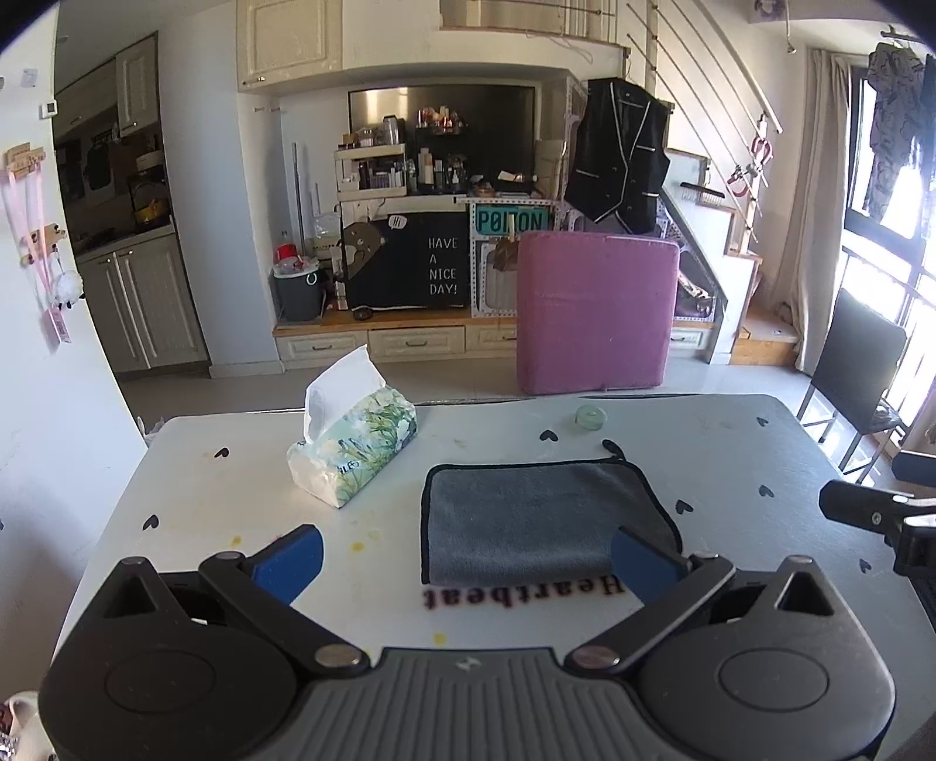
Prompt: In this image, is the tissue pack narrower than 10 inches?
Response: Yes.

